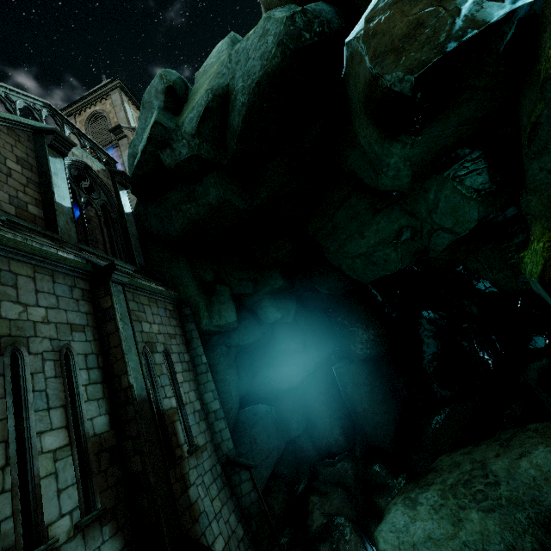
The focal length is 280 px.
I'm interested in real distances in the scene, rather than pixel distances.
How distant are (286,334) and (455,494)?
33.8ft

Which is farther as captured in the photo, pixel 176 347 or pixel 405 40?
pixel 176 347

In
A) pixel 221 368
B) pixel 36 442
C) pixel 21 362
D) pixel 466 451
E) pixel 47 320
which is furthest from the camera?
pixel 221 368

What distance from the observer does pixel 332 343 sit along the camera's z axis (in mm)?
17516

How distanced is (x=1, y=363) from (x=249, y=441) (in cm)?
1107

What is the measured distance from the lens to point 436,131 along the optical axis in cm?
587

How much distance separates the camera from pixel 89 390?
5730mm

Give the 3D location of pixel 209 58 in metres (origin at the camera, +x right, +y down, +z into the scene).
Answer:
(-2.27, -7.48, 9.48)

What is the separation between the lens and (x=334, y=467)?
50.4ft

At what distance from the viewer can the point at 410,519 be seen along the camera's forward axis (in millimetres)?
6684

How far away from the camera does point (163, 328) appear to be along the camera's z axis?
928cm

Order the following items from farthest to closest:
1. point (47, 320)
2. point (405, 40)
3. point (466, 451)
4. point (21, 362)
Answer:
1. point (466, 451)
2. point (47, 320)
3. point (405, 40)
4. point (21, 362)

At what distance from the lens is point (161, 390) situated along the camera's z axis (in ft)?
25.7

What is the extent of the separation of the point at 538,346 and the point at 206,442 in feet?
62.2

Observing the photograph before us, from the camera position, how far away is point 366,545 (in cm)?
1369

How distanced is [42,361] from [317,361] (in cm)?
1376

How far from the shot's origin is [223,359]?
38.3 ft

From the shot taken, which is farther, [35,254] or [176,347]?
[176,347]

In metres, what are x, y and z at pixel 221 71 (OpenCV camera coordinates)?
(-1.63, -6.19, 8.34)

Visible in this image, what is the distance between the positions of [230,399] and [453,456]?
7.72 m

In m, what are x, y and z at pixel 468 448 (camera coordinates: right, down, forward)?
(5.83, 5.23, 8.30)

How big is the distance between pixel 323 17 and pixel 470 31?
12.0 feet

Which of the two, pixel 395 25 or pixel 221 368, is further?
pixel 221 368
